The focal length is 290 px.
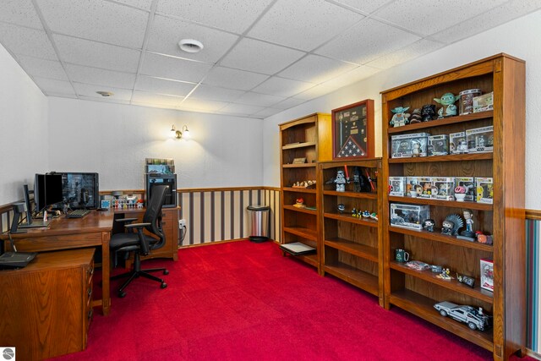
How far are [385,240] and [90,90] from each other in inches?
169

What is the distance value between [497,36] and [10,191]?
4.62 meters

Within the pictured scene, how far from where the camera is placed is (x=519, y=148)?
85.7 inches

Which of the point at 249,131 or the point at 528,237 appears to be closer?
the point at 528,237

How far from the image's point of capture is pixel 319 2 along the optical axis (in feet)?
6.74

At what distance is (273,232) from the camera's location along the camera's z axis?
227 inches

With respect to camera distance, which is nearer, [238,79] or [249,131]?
[238,79]

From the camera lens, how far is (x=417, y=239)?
294cm

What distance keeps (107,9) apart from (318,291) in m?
3.28

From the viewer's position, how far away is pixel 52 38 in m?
2.54

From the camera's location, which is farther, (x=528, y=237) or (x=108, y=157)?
(x=108, y=157)

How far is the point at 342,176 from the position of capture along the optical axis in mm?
3662

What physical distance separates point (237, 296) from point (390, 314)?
158 cm

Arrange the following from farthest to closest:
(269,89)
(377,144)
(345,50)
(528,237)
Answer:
(269,89) > (377,144) > (345,50) > (528,237)

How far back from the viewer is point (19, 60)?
3.01 metres

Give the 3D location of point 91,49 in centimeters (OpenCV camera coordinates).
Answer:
(-169, -124, 277)

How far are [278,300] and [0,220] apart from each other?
2675mm

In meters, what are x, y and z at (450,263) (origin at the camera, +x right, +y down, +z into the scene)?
(1.64, 0.75, 2.67)

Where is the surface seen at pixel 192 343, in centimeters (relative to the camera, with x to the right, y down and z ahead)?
(-63, 131, 236)

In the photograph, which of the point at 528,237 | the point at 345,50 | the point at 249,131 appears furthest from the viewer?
the point at 249,131

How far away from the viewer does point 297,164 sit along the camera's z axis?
443 cm

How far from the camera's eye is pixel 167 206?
15.1 feet

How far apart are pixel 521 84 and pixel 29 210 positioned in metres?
4.36
